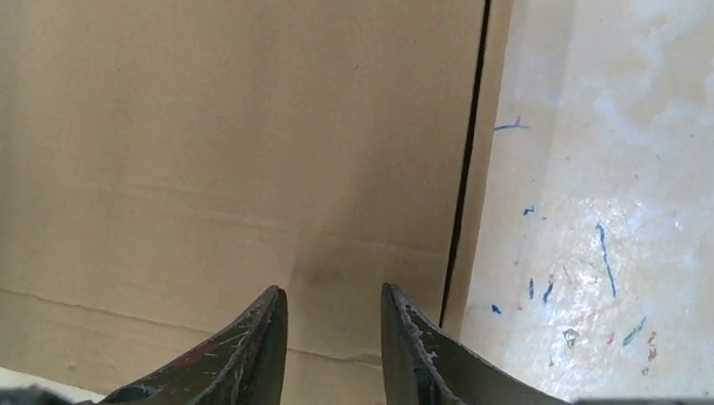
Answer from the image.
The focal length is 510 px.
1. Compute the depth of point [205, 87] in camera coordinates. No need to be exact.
155 mm.
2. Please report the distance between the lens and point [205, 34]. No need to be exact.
154 mm.
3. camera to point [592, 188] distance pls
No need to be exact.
164 mm.
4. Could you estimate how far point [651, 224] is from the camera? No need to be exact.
161 mm.
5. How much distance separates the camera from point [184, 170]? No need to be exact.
159 mm.
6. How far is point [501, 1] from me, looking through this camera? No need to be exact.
161 mm.
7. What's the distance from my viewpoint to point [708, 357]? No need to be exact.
161 mm.
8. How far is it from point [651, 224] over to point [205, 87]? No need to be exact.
145 mm.
